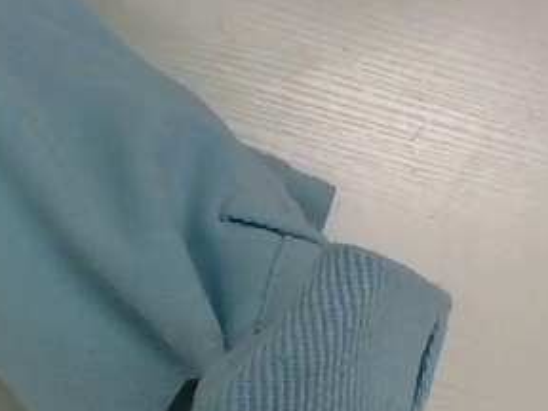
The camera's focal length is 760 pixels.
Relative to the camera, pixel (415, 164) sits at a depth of 15.8 in.
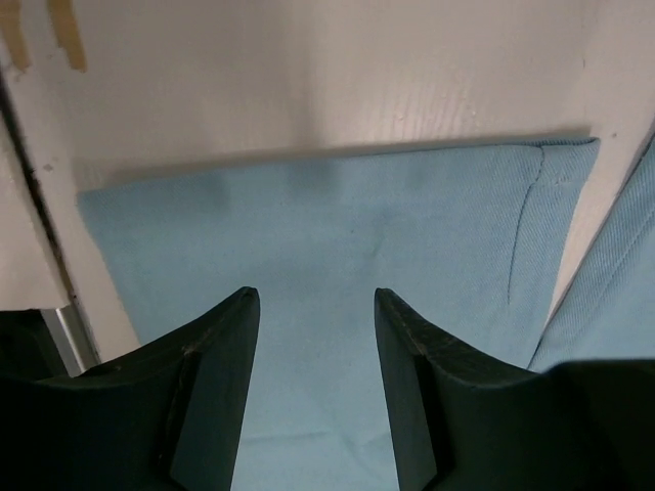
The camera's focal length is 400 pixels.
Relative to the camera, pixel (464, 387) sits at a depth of 2.1 in.
